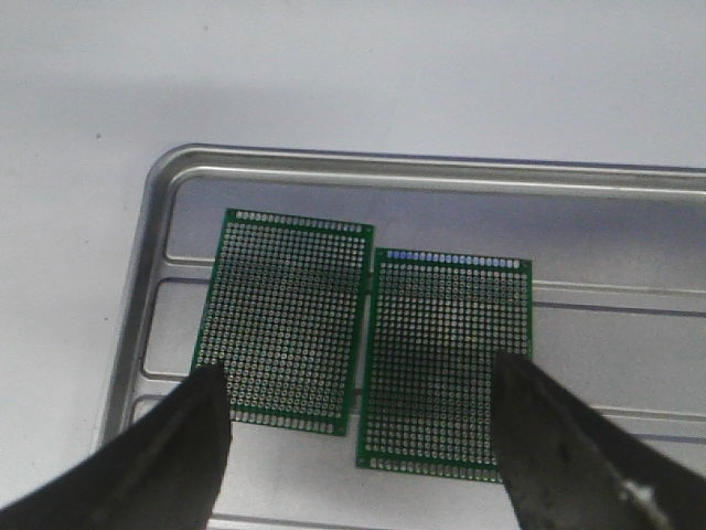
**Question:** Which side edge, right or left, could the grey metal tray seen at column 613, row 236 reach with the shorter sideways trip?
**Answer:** Right

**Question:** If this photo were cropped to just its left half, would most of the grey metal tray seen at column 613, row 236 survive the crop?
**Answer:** No

